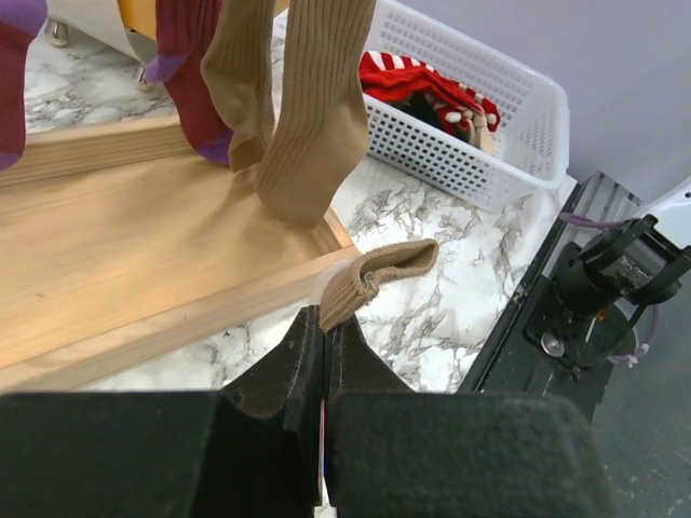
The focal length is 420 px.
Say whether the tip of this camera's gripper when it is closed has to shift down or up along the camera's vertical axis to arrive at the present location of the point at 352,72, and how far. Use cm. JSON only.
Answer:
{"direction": "up", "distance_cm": 15.4}

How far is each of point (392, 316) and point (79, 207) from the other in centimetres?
34.0

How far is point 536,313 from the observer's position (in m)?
0.52

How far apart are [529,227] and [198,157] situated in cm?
46.1

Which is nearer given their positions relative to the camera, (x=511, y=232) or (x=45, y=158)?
(x=45, y=158)

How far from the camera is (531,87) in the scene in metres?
0.66

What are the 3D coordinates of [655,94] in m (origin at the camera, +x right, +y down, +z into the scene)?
(0.454, -0.252, 0.619)

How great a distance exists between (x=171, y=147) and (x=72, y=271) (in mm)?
172

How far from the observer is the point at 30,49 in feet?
1.71

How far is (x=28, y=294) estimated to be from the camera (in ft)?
1.19

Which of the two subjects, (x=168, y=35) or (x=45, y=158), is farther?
(x=45, y=158)

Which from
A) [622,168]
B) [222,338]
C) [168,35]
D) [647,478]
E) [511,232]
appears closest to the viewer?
[168,35]

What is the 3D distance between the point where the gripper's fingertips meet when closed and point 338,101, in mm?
216

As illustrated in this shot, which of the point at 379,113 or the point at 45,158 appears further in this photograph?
the point at 379,113

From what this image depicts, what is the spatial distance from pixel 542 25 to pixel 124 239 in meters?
0.67

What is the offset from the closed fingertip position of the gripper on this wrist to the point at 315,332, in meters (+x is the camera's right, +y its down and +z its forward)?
(-0.002, 0.000, -0.035)

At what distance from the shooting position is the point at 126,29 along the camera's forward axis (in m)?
0.44

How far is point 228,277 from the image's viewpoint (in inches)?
16.83

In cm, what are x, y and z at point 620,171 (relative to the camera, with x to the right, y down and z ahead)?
(46.1, -15.9, 71.2)

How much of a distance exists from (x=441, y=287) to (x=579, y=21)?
46.4 centimetres

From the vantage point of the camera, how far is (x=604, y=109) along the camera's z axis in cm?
66.9

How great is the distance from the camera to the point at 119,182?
0.45m

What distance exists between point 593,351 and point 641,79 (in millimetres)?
415

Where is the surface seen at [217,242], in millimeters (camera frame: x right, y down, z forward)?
(-138, -23, 444)

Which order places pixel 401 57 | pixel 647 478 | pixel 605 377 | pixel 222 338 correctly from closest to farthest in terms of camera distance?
pixel 222 338, pixel 647 478, pixel 605 377, pixel 401 57

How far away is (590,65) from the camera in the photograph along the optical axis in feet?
2.11

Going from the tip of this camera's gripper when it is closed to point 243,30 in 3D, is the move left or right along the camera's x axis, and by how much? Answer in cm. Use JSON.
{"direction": "left", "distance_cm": 6.6}
